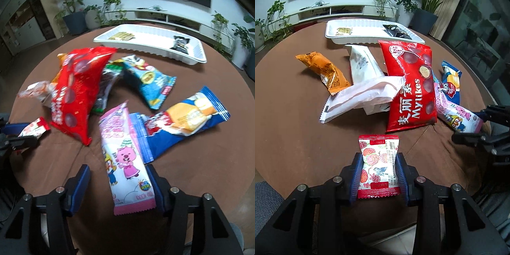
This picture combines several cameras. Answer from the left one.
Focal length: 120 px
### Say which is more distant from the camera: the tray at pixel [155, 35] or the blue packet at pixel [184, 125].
The tray.

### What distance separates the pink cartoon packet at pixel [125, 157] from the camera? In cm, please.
Around 10.2 centimetres.

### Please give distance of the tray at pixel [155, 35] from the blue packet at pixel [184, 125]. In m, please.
Around 0.364 metres.

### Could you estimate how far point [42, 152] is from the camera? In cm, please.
Around 13.7 centimetres.

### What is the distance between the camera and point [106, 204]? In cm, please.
Around 10.5 centimetres.

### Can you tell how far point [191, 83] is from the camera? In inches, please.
Around 7.4 inches.

